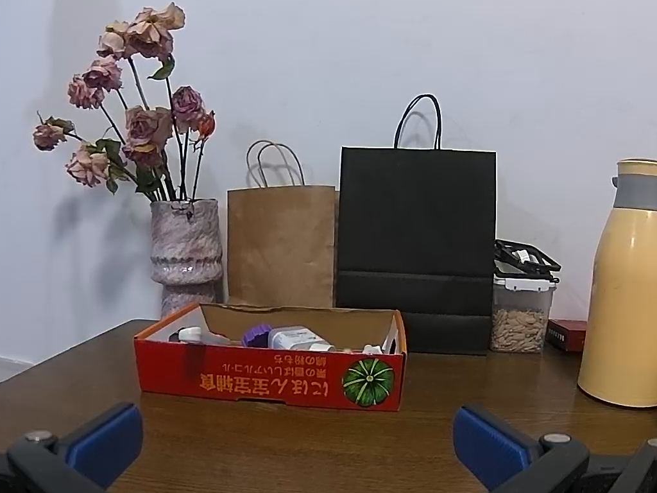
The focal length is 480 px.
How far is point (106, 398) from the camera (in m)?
0.543
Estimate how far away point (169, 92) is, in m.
0.823
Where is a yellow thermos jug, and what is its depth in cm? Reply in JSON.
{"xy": [636, 294], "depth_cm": 46.9}
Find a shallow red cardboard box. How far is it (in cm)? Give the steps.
Position in the image: (270, 384)
Opposite edges: (134, 348), (406, 362)
Span in pixels = √((406 - 134)² + (362 - 348)²) = 272 px
Real span ≈ 32.2 cm
Depth = focal length × real span / span in pixels = 480 × 32.2 / 272 = 56.8 cm
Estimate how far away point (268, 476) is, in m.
0.393
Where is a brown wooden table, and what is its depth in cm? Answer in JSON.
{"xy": [292, 448], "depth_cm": 44.4}
